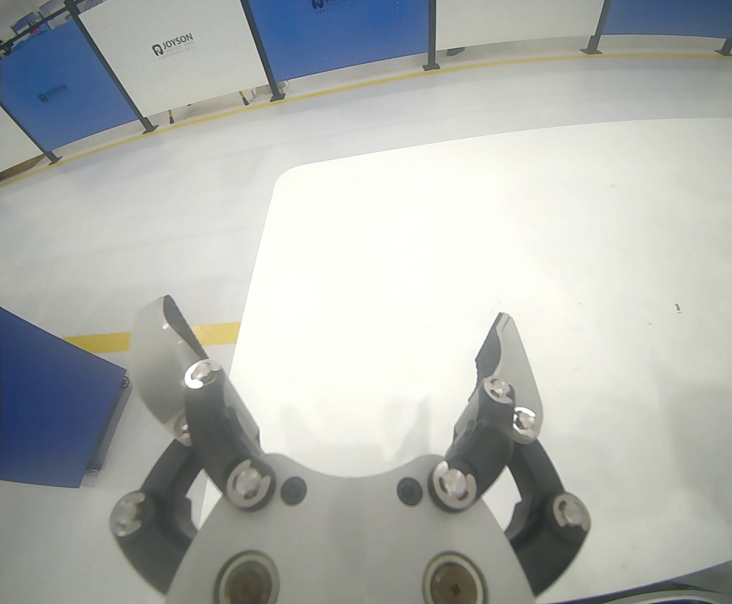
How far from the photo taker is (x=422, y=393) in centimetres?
25.7

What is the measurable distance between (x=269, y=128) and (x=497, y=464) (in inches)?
111.50

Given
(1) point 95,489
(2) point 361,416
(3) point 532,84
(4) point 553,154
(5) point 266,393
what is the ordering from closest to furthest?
(2) point 361,416 → (5) point 266,393 → (4) point 553,154 → (1) point 95,489 → (3) point 532,84

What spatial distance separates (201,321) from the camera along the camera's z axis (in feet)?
3.946

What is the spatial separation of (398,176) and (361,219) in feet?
0.380

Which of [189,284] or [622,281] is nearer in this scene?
[622,281]

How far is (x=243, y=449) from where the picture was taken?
0.070 metres

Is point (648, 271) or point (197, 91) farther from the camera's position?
point (197, 91)

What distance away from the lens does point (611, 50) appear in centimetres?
209.8

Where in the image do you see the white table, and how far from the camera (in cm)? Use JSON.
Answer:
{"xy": [428, 229], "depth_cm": 37.7}

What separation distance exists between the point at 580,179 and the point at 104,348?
69.06 inches

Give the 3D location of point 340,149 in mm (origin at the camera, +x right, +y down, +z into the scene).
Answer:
(-106, -1065, 1899)

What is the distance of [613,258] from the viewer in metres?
0.305

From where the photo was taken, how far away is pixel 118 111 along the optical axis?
2806 millimetres

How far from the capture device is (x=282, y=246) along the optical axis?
15.99 inches

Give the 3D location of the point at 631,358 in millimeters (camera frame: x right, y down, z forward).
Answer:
(260, 54, 242)

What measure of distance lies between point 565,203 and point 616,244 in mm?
88

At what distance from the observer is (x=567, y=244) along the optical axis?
32.6cm
